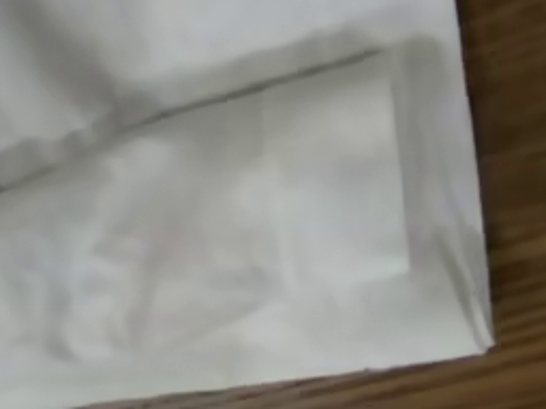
What depth would a depth sensor at the camera report for the surface at 238,247, in centimetres? Roughly is fine. Just the number.
15
Please report the distance between the lens and the folded hem at pixel 249,251. Use centimetres. Roughly is fine. Just the number.
15
Estimate the distance between the camera and the surface at 499,48. Use centimetres. Roughly is fine. Just the number.
13
How far away from the viewer does the surface at 148,125 sit, in centimetres? Roughly is fine. Just the number.
15
From where this photo was taken, how far away is the surface at 108,168, in centimetres? Roughly is fine. Just the number.
15
